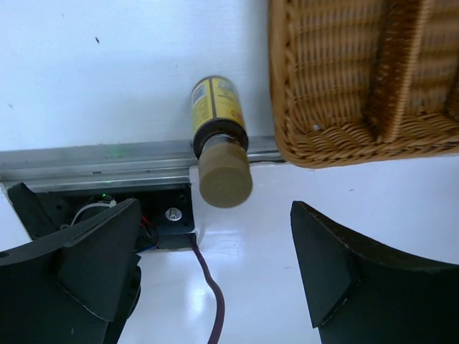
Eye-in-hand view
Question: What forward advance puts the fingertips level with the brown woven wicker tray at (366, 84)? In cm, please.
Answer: Along where the gripper points, the separation between its tips and the brown woven wicker tray at (366, 84) is 15.5 cm.

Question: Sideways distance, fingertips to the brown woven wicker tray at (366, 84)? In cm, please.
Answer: Centering the tool tip on the brown woven wicker tray at (366, 84) calls for a sideways translation of 14.0 cm to the right.

